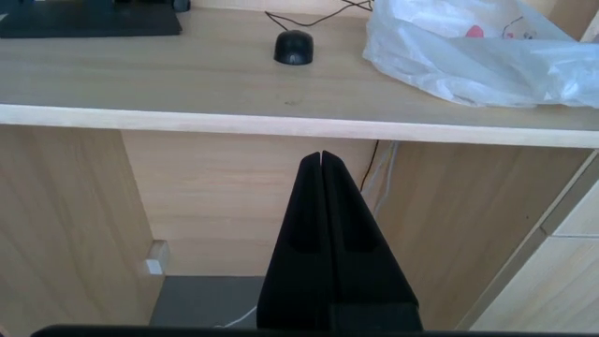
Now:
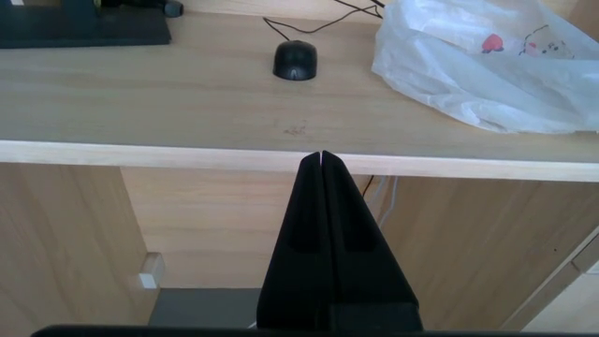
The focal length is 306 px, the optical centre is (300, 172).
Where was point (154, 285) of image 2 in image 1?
[160, 272]
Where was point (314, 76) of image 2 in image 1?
[310, 61]
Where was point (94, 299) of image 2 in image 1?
[105, 279]
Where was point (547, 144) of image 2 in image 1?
[511, 115]
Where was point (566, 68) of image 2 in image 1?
[519, 47]
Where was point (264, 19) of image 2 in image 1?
[266, 13]
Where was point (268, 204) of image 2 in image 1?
[269, 192]
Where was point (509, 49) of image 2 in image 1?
[489, 38]
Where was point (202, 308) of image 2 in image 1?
[206, 294]
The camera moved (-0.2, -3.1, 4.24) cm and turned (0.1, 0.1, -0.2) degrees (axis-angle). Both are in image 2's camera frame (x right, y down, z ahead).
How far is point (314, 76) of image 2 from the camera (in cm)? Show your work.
Same point in image 1: (310, 61)
Lens distortion: small
Without the rotation = (310, 61) rotated by (-0.1, -0.1, 0.2) degrees = (310, 62)
Disparity in y = 62 - 76 = -14 px
Pixels from centre = 62 - 172 = -110 px
Depth = (focal length · move down - pixels from centre · move ahead) / disparity = (306 · (-3.1) - (-110) · 4.24) / (-14) = (-948.6 - (-466.4)) / (-14) = -482.2 / (-14) = 34.4 cm
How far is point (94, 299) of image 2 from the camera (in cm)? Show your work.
Same point in image 1: (105, 279)
Lens distortion: small
Without the rotation = (105, 279) rotated by (-0.1, -0.1, 0.2) degrees = (104, 279)
Disparity in y = 279 - 299 = -20 px
Pixels from centre = 279 - 172 = 107 px
Depth = (focal length · move down - pixels from centre · move ahead) / disparity = (306 · (-3.1) - 107 · 4.24) / (-20) = (-948.6 - 453.68) / (-20) = -1402.28 / (-20) = 70.1 cm
